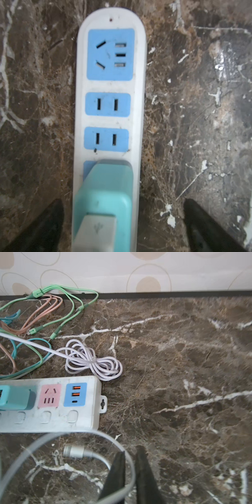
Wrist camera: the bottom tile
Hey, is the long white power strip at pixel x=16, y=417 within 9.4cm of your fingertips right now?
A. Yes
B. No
B
